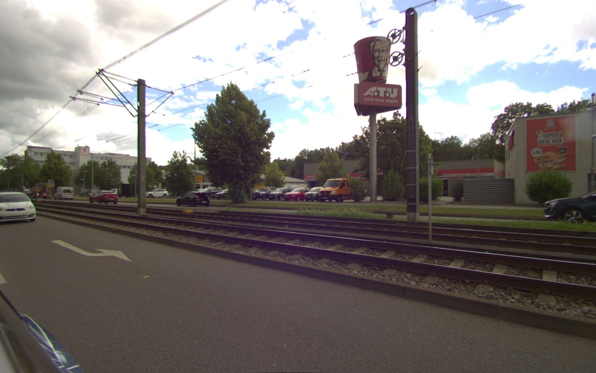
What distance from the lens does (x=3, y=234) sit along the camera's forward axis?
37.5 feet

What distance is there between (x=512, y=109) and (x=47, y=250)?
85022 mm

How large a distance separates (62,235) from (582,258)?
46.1 feet

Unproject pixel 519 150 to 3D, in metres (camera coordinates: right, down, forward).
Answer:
(17.92, -2.67, 24.54)

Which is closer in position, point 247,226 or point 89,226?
point 247,226

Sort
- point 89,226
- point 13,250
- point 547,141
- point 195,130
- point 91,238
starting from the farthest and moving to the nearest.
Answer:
point 195,130 → point 547,141 → point 89,226 → point 91,238 → point 13,250

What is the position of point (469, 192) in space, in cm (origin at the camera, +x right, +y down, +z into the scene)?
(1588, 64, 2798)

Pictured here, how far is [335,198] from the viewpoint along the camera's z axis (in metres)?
28.6

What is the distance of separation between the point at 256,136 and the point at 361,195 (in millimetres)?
11331

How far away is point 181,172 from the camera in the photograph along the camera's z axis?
49.2 m

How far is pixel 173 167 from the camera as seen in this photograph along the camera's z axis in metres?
51.4

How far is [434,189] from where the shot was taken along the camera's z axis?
7.17 m

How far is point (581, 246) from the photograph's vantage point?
620cm

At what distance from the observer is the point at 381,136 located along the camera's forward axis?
31105 millimetres

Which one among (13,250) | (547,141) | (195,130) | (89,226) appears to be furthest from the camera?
(195,130)

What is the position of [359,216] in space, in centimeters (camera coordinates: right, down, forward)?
(267, 120, 1246)

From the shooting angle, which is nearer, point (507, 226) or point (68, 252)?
point (68, 252)

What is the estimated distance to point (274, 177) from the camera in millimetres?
55223

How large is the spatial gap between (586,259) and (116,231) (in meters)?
12.1

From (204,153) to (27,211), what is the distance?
17644 mm

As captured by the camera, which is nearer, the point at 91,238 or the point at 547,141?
the point at 91,238

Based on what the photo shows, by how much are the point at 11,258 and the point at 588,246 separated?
13.4m

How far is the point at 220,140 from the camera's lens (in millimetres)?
28239
